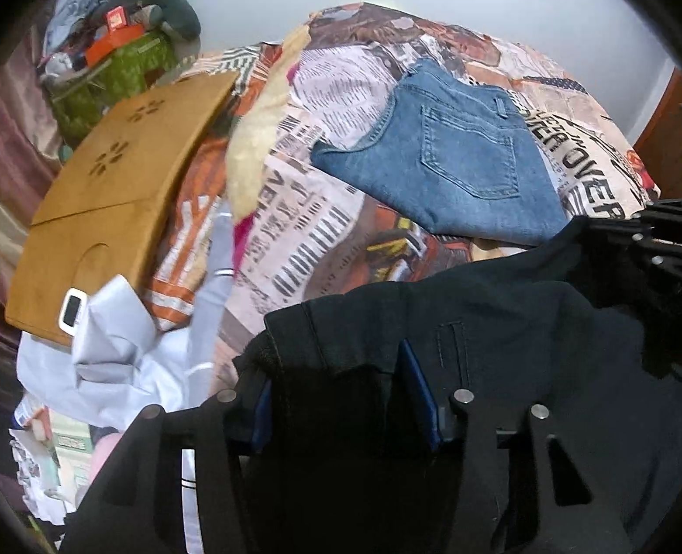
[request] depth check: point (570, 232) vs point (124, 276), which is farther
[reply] point (124, 276)
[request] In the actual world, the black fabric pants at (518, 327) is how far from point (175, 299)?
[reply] approx. 0.277 meters
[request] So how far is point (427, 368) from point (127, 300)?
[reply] approx. 0.216 meters
